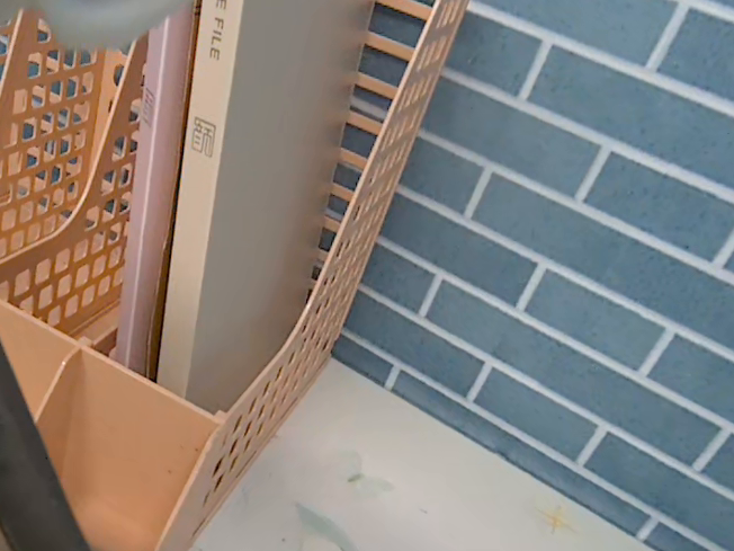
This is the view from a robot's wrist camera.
**Question:** How far away from the viewer does the spot at (x=177, y=489) sit, in cm?
**Answer:** 37.8 cm.

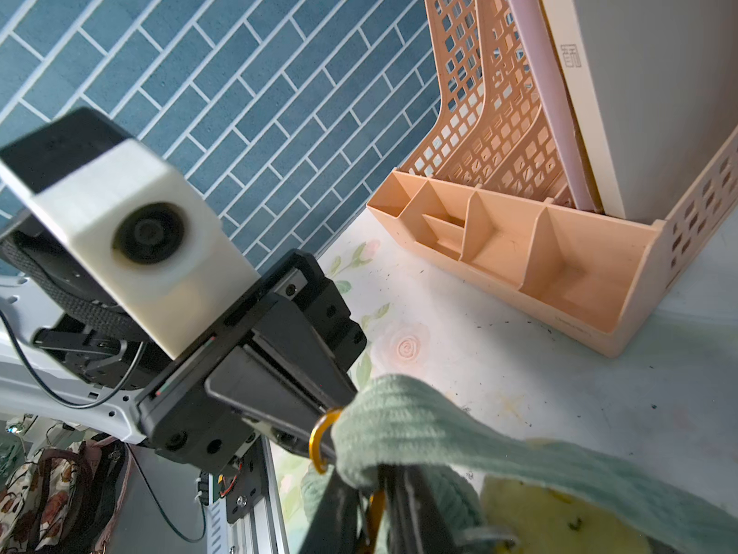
**Question:** How far away from the viewer does the spot at (x=568, y=334) sit, in cm?
**Answer:** 29.1 cm.

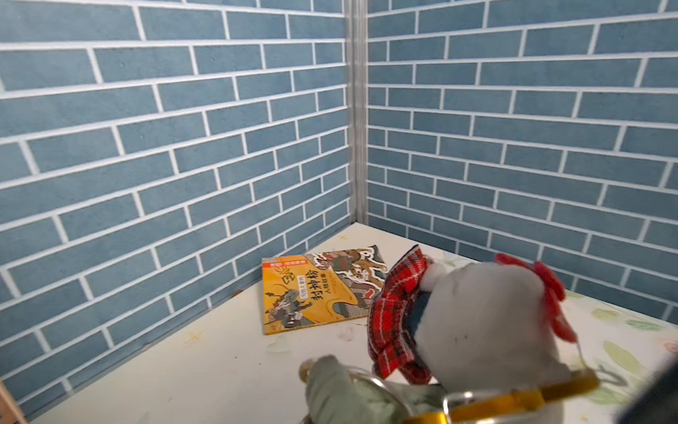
**Question:** How far away from the viewer does the booklet @ (x=315, y=293) sit, in cm?
**Answer:** 56.2 cm.

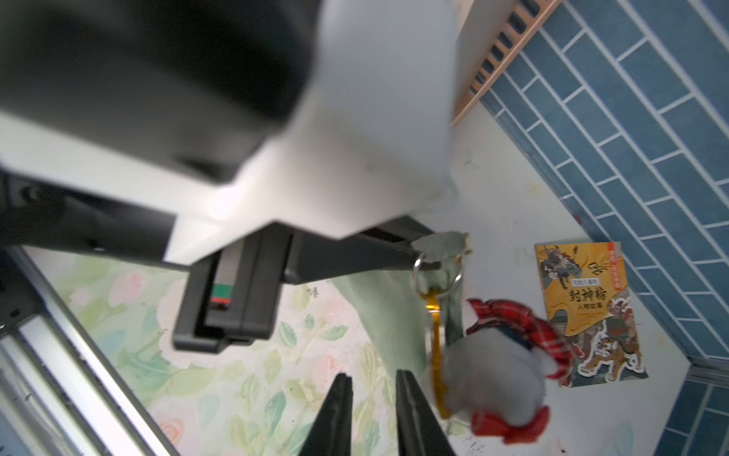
**Question:** How far away from the viewer does the spot at (x=370, y=416) sit, in cm?
**Answer:** 35.9 cm.

